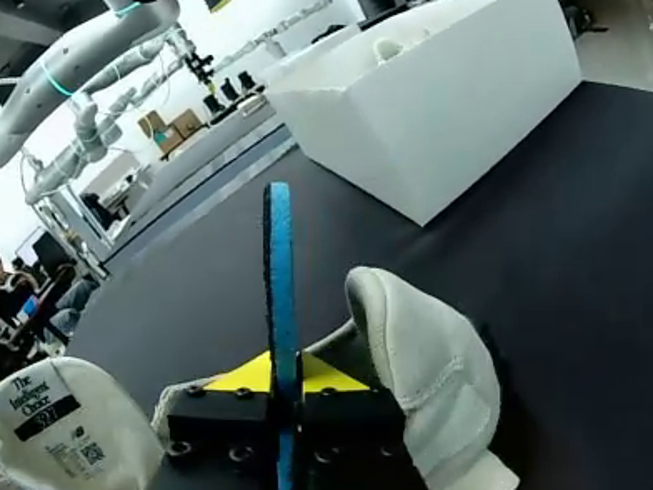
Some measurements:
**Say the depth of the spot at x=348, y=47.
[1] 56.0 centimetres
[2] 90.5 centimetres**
[1] 56.0 centimetres

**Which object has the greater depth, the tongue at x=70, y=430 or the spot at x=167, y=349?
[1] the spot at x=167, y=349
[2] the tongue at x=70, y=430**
[1] the spot at x=167, y=349

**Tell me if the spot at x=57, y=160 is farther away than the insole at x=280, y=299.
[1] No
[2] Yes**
[2] Yes

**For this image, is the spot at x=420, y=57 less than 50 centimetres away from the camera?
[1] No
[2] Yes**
[2] Yes

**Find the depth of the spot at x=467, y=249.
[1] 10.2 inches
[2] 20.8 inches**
[1] 10.2 inches

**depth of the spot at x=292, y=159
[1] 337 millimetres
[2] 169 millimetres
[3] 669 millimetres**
[3] 669 millimetres

